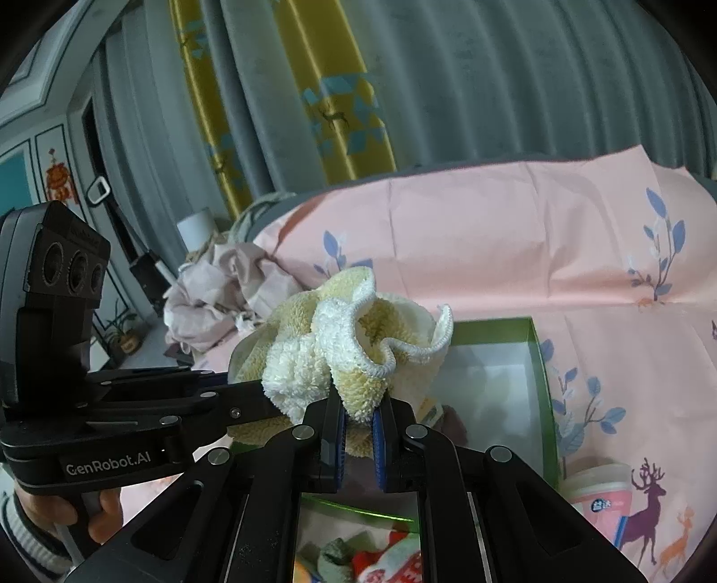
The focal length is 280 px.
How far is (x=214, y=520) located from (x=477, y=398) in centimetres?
27.4

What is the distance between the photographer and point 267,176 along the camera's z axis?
0.85 metres

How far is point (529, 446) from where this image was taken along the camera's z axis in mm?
191

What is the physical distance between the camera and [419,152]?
2.381ft

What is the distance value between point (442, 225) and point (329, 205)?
8.43 inches

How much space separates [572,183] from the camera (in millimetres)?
299

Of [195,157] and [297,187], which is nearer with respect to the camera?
[297,187]

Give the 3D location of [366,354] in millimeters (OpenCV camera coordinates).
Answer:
(4, 17, 99)

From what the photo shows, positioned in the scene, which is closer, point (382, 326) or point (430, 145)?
point (382, 326)

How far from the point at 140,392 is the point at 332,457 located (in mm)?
113

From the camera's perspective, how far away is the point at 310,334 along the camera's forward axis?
4.52 inches

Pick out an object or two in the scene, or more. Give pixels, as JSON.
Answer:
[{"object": "pink cup", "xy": [601, 493]}]

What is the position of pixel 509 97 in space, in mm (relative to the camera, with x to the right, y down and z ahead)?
(429, -584, 513)

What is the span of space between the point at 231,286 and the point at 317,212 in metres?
0.21

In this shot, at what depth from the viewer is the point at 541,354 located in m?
0.20

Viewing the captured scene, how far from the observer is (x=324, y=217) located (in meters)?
0.49

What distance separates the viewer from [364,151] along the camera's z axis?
760 mm

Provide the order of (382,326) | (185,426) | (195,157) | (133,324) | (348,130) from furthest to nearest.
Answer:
(133,324)
(195,157)
(348,130)
(382,326)
(185,426)
